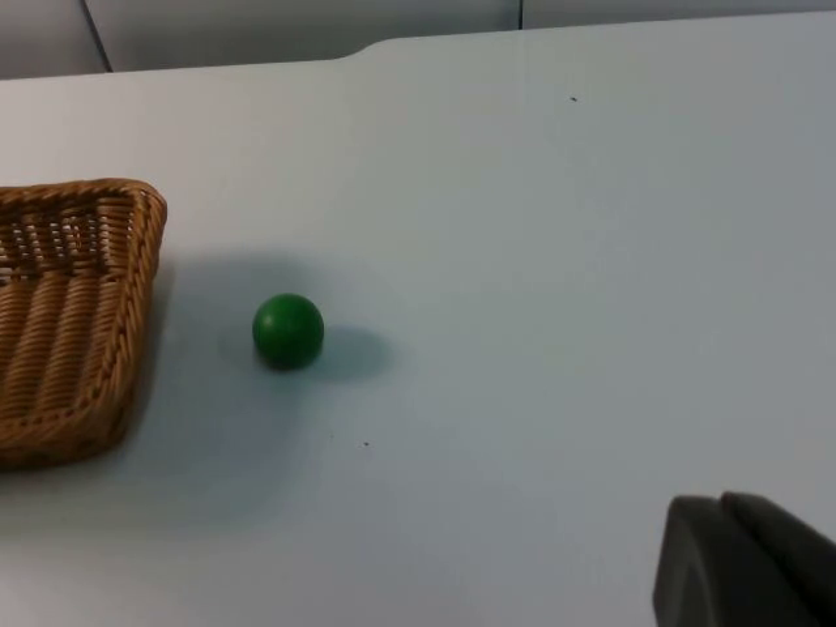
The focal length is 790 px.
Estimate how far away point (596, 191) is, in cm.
59.6
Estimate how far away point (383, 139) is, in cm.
65.4
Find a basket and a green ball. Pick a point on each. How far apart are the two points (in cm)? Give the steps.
Basket: at (80, 242), depth ~ 53.3 cm
Green ball: at (289, 327), depth ~ 47.0 cm
Difference across the image ~ 15.9 cm
Depth difference = 53.3 - 47.0 = 6.3 cm
Straight-line distance = sqrt(difference across the image**2 + depth difference**2) = sqrt(15.9**2 + 6.3**2) = 17.1 cm
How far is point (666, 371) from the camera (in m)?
0.48
